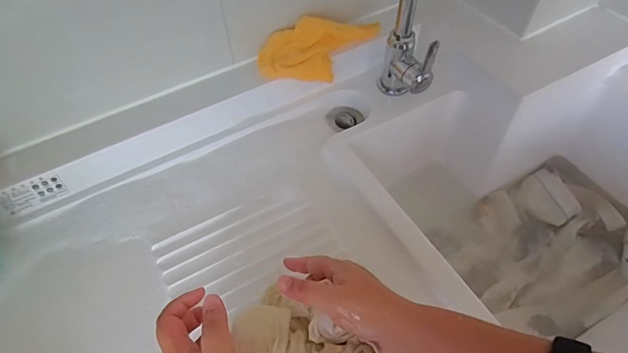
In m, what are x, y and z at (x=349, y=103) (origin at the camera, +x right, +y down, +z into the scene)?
(0.059, -0.120, 0.690)

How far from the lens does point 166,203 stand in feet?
1.849

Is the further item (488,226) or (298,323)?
(488,226)

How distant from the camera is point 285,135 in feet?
2.082

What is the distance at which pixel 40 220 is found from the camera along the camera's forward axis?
1.758 feet

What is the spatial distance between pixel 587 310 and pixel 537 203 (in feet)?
0.612

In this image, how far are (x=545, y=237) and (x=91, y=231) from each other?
69.3cm

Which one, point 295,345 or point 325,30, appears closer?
point 295,345

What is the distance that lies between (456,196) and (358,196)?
10.76 inches

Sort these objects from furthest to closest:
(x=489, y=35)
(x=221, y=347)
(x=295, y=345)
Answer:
(x=489, y=35), (x=295, y=345), (x=221, y=347)

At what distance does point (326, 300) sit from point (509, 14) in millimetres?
559

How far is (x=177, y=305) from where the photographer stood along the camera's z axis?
1.109 ft

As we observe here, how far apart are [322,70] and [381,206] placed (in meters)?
0.240

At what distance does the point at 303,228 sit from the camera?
533mm

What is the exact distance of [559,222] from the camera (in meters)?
0.706

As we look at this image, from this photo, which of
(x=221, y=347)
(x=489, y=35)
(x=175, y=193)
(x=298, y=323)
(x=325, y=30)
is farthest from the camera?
(x=489, y=35)

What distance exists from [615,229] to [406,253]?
440mm

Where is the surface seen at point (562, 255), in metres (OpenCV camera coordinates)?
(0.392, 0.125, 0.670)

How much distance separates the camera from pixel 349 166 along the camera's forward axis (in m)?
0.589

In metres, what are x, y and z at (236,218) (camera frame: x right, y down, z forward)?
(-0.104, 0.056, 0.549)

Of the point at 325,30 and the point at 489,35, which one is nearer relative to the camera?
the point at 325,30

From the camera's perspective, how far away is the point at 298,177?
58.5cm

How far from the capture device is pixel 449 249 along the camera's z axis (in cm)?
67.5
